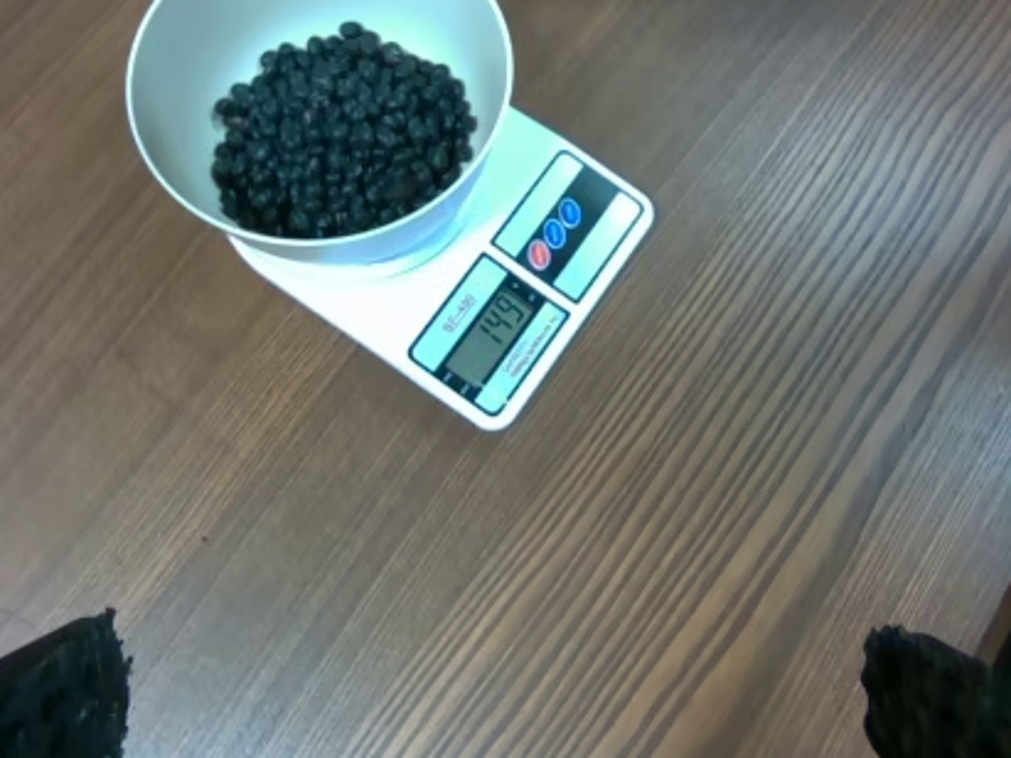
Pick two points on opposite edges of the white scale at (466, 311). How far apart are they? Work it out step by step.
True size ≈ 15.0 cm
Opposite edges: (365, 345), (525, 117)
Apparent size = √((525 - 365)² + (345 - 117)²) = 279 px
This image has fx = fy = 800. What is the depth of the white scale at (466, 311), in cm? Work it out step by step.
Distance from the camera = focal length · true size / apparent size = 800 · 15.0 / 279 = 43.0 cm
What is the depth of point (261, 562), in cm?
39.4
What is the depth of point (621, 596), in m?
0.393
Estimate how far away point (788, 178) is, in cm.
45.0
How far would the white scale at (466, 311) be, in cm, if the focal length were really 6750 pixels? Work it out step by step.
Distance from the camera = focal length · true size / apparent size = 6750 · 15.0 / 279 = 362.9 cm
